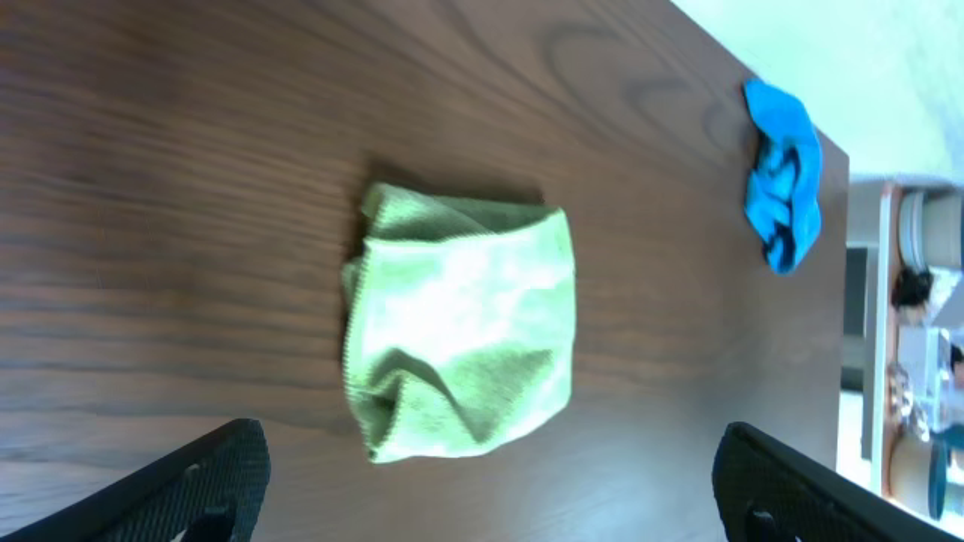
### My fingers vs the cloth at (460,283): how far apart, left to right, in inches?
Left: 0.5 inches

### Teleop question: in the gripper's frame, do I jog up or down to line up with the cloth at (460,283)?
Down

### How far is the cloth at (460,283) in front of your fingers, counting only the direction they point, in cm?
14.4 centimeters

